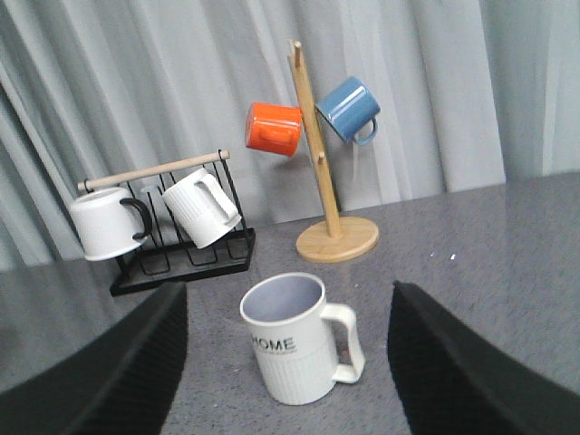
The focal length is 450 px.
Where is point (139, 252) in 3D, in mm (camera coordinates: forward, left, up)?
(835, 276, -85)

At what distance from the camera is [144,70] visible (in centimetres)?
78.0

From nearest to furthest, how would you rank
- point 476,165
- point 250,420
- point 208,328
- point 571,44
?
point 250,420, point 208,328, point 571,44, point 476,165

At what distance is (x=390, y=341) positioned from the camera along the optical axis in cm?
11.5

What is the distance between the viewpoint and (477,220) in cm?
66.6

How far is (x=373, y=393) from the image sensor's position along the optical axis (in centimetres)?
41.9

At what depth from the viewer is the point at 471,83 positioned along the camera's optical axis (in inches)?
27.53

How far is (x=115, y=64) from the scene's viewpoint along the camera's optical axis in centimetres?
79.4

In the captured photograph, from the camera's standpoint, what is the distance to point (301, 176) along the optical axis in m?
0.81

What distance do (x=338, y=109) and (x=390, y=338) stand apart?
1.736 ft

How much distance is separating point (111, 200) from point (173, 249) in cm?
18.0

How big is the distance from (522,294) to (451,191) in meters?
0.32

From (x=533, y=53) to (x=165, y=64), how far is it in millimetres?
577

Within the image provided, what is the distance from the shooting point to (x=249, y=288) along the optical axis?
0.65 metres

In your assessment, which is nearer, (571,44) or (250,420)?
(250,420)

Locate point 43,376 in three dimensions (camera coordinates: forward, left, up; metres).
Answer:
(0.071, 0.039, -0.027)

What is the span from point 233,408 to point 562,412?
42.8 cm

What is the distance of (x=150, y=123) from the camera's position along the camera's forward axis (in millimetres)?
825

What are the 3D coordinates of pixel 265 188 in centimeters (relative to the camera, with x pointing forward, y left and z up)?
(83.9, 3.9, 3.4)

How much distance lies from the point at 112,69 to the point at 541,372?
2.521ft

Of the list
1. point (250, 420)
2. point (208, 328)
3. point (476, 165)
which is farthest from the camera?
point (476, 165)

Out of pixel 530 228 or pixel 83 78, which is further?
pixel 83 78

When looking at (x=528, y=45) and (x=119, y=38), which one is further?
(x=119, y=38)
